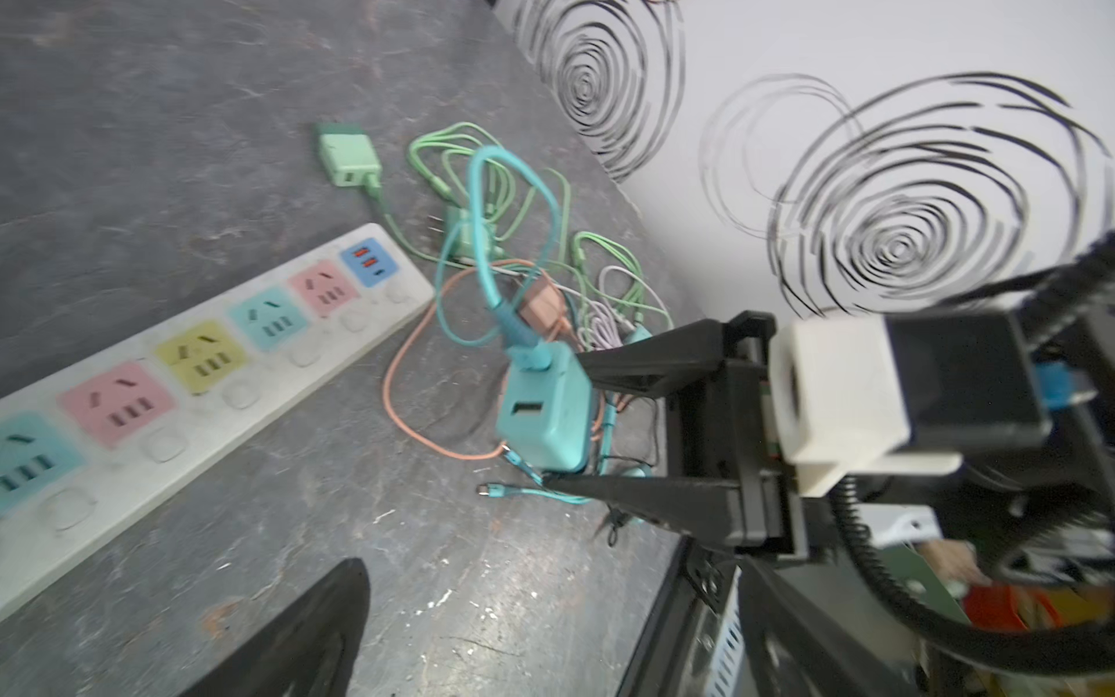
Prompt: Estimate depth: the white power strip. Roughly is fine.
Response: ~0.22 m

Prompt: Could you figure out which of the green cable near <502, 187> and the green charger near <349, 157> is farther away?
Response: the green cable

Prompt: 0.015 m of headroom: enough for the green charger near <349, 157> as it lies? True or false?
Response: false

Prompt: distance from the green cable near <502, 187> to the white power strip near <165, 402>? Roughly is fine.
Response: ~0.37 m

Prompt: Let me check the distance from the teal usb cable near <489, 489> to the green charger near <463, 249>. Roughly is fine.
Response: ~0.22 m

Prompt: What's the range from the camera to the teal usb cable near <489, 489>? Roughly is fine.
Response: ~0.34 m

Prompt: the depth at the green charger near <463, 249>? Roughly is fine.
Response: ~0.39 m

